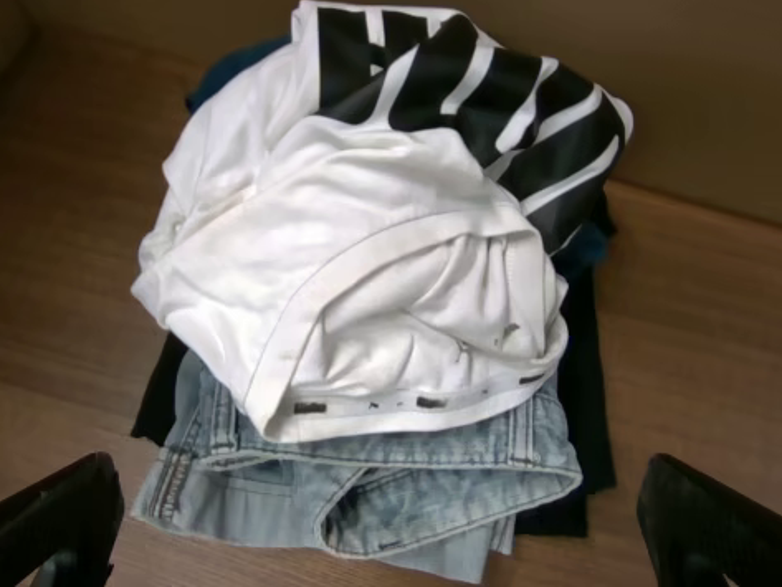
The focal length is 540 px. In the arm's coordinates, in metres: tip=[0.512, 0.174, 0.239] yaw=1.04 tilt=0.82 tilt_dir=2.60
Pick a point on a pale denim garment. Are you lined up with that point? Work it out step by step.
Pale denim garment: at (407, 498)
Where the gripper would land if it went straight down: (377, 489)
Offset right in the image ≈ 0.016 m
Offset up in the image ≈ -0.004 m
Image right, in the arm's axes = (cos(yaw), sin(yaw)) = (cos(1.04), sin(1.04)) = (0.506, 0.862)
Image up, in the arm's axes = (-sin(yaw), cos(yaw)) = (-0.862, 0.506)
Move = offset right × image right + offset up × image up = 0.016 × (0.506, 0.862) + (-0.004) × (-0.862, 0.506) = (0.012, 0.012) m
Target = tip + move = (0.512, 0.174) + (0.012, 0.012) = (0.524, 0.186) m
Length of the move = √(0.012² + 0.012²) = 0.017 m
Lined up (within 0.02 m)? 0.017 < 0.02, so yes
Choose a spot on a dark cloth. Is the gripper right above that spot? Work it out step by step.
Dark cloth: at (557, 518)
Where the gripper would land if it went straight down: (377, 489)
Offset right in the image ≈ 0.107 m
Offset up in the image ≈ -0.015 m
Image right, in the arm's axes = (cos(yaw), sin(yaw)) = (cos(1.04), sin(1.04)) = (0.506, 0.862)
Image up, in the arm's axes = (-sin(yaw), cos(yaw)) = (-0.862, 0.506)
Move = offset right × image right + offset up × image up = 0.107 × (0.506, 0.862) + (-0.015) × (-0.862, 0.506) = (0.067, 0.085) m
Target = tip + move = (0.512, 0.174) + (0.067, 0.085) = (0.579, 0.259) m
Length of the move = √(0.067² + 0.085²) = 0.108 m
Lined up (within 0.02 m)? 0.108 ≥ 0.02, so no
